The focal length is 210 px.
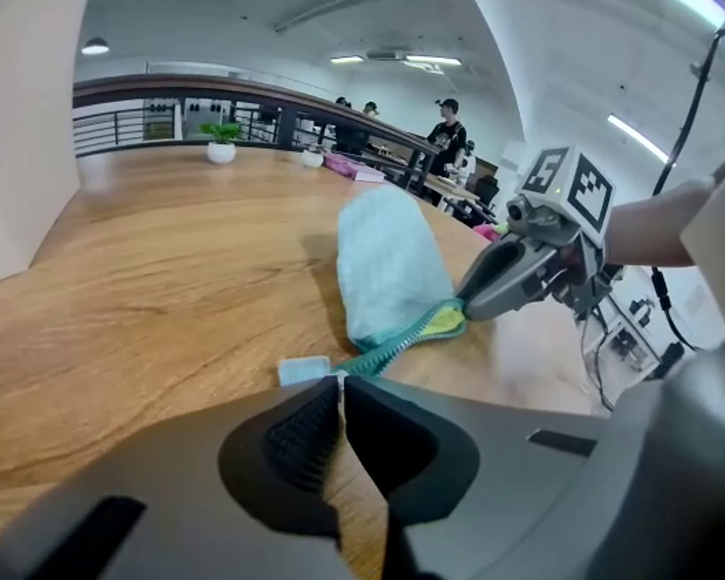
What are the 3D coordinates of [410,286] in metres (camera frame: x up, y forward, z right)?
(0.003, 0.192, 0.045)

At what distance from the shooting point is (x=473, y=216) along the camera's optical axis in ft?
4.35

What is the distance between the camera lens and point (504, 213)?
4.02 meters

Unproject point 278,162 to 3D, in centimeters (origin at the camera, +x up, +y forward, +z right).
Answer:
(34.4, 47.1, -22.0)

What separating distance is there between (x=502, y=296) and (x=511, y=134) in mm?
5573

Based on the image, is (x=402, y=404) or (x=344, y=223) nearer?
(x=402, y=404)

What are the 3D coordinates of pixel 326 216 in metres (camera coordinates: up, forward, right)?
(0.111, 0.297, -0.053)

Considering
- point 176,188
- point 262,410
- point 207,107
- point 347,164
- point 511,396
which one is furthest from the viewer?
point 207,107

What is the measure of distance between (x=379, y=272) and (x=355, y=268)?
0.02 meters

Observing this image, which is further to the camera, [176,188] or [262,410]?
[176,188]

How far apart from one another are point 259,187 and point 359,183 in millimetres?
320

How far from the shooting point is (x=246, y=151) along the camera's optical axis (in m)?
0.49

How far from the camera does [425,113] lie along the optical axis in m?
4.00

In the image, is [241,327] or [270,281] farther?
[270,281]

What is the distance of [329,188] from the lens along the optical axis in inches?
16.29

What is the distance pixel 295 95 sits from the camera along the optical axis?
22.83 inches

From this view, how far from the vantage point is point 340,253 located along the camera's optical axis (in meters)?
0.18

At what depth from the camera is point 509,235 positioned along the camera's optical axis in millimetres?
211

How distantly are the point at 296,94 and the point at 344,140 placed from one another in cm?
186.4

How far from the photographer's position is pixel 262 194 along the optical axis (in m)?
0.29

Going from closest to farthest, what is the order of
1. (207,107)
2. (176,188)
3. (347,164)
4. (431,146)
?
1. (176,188)
2. (347,164)
3. (431,146)
4. (207,107)

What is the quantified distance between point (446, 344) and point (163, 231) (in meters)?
0.30

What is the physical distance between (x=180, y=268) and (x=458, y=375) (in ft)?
0.80
